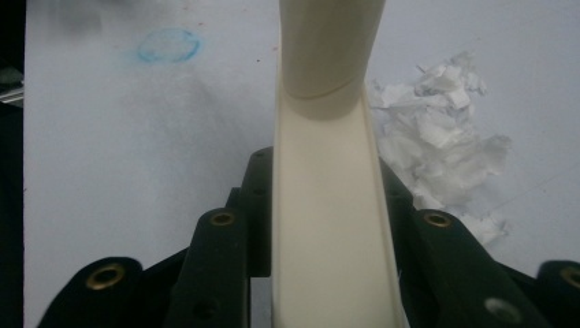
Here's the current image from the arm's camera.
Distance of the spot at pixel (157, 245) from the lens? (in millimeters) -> 153 millimeters or so.
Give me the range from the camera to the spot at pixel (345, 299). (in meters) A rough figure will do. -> 0.06 meters from the camera.
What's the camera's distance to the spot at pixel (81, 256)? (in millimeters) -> 150 millimeters, roughly.
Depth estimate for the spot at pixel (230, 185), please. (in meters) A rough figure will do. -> Looks like 0.17 meters.
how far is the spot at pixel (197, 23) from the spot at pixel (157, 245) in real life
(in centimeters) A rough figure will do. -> 19 centimeters
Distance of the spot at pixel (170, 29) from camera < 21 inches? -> Yes
